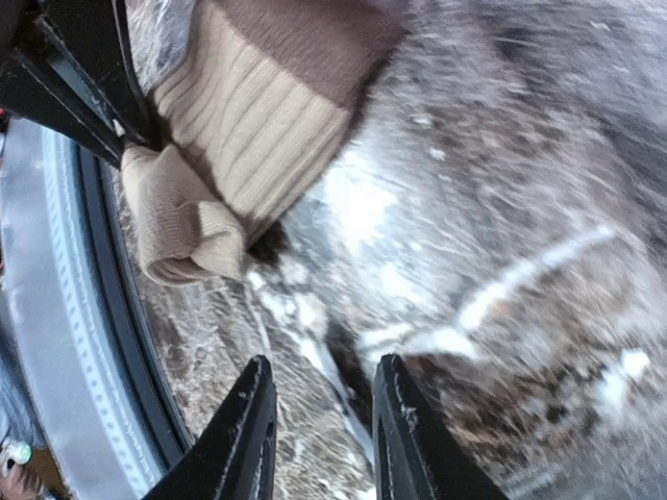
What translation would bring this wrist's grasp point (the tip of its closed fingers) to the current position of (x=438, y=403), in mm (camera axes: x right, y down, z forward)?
(29, 10, 4)

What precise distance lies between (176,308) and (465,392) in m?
0.116

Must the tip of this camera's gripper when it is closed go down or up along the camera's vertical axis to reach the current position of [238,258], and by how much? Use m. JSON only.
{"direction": "up", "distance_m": 0.028}

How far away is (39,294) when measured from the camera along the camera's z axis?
11.12 inches

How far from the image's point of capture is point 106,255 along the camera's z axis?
179mm

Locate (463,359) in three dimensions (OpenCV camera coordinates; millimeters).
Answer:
(34, 27, 80)

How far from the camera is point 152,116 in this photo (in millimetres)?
118

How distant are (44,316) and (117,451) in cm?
16.7

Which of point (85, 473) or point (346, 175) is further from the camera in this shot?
point (85, 473)

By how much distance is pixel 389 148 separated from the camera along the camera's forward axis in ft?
0.283

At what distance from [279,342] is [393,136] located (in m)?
0.071

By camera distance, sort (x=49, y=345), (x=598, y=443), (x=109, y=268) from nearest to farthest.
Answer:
(x=598, y=443) < (x=109, y=268) < (x=49, y=345)

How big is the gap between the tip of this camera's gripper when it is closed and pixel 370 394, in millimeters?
22

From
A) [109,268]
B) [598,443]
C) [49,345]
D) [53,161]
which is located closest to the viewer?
[598,443]

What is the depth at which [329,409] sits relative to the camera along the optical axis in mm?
103

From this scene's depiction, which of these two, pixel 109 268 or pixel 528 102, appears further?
pixel 109 268

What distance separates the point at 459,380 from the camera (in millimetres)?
81

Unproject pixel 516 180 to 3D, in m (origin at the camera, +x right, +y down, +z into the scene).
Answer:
(0.043, -0.016, 0.071)

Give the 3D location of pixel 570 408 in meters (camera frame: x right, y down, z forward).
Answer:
(0.059, 0.038, 0.065)

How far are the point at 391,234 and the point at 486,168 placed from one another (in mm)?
29

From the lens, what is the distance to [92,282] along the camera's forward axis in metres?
0.194

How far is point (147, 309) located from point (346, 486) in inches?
4.66

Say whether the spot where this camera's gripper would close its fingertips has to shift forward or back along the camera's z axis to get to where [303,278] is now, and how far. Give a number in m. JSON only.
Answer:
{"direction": "forward", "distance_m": 0.023}

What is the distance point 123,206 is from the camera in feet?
0.535

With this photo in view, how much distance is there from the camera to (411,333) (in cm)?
8.7

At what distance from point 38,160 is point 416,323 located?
1.195 feet

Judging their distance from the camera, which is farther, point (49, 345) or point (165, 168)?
point (49, 345)
